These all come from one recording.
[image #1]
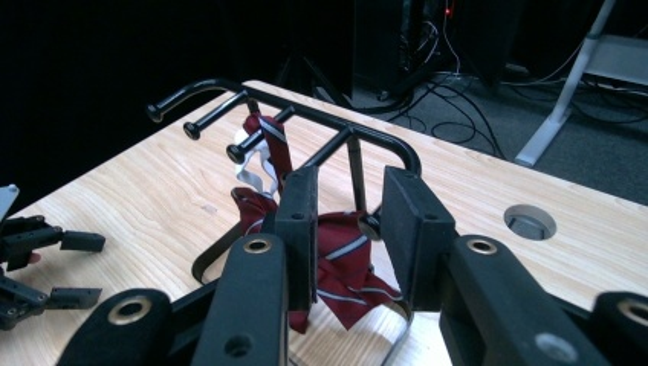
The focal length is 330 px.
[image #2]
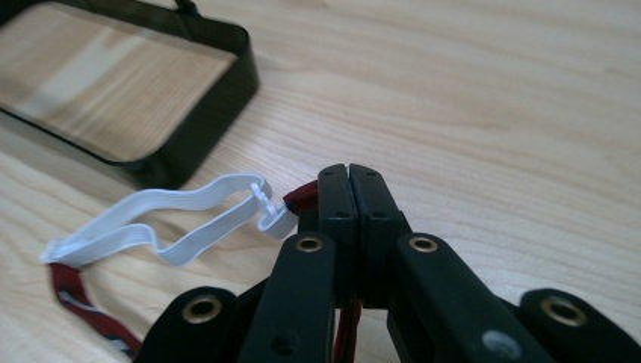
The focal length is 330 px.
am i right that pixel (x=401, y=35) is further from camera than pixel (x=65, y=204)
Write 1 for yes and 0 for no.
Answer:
1
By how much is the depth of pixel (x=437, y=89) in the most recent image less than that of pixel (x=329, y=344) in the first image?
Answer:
9.1 cm
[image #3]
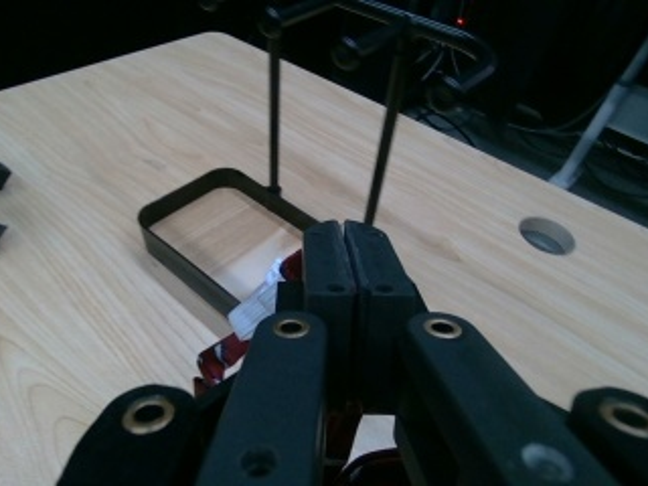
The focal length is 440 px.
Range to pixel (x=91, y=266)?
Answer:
32.0 cm
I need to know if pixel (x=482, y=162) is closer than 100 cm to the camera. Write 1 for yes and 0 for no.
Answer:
1
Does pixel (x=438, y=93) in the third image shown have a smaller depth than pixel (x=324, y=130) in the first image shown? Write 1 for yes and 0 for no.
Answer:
1
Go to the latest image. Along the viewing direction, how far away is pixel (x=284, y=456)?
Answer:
4.8 cm
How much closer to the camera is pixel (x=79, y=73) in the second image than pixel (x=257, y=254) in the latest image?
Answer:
13.5 cm
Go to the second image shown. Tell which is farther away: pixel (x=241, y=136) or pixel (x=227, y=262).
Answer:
Pixel (x=241, y=136)
